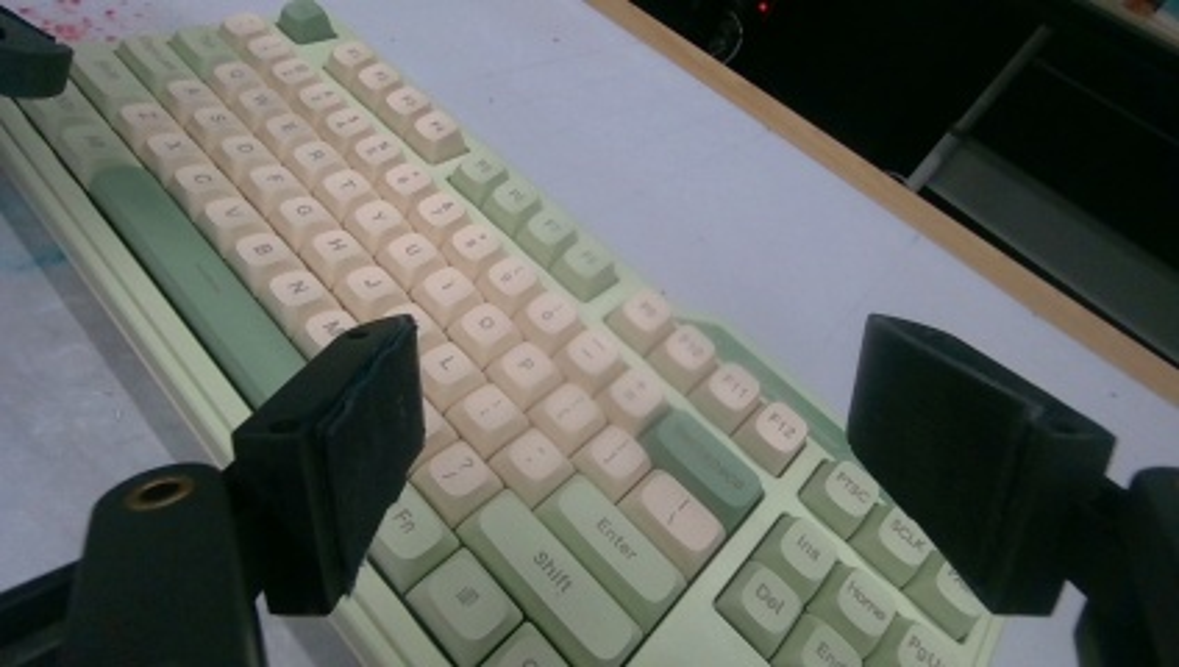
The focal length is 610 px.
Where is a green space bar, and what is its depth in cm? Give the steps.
Position in the image: (259, 359)
Edge pixels: (170, 296), (218, 258)
Apparent size = √((218 - 170)² + (296 - 258)²) = 61 px
Physical size ≈ 1.7 cm
Depth = focal length × physical size / apparent size = 610 × 1.7 / 61 = 17.0 cm
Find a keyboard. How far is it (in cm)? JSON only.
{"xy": [640, 521], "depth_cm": 16.5}
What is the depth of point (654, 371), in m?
0.198
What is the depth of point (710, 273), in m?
0.291
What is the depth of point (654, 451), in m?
0.177
